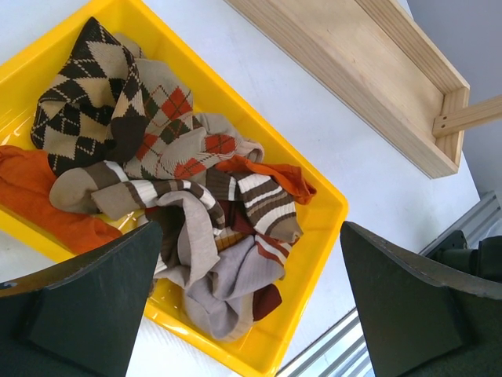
[request] Sideways adjustment for the yellow tray at column 255, row 355? No need to be exact.
[reply] 5 mm right
